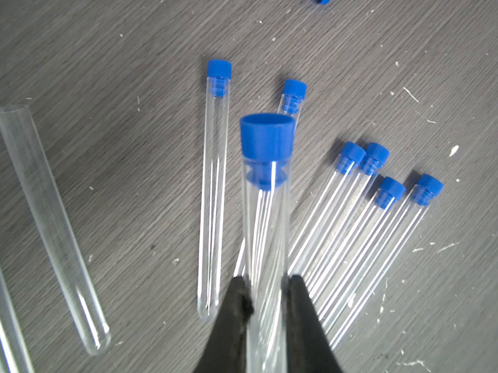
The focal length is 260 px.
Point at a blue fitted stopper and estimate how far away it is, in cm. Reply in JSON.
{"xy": [429, 186], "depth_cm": 19.1}
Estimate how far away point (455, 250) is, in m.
0.211
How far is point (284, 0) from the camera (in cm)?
18.4
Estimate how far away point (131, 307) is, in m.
0.172
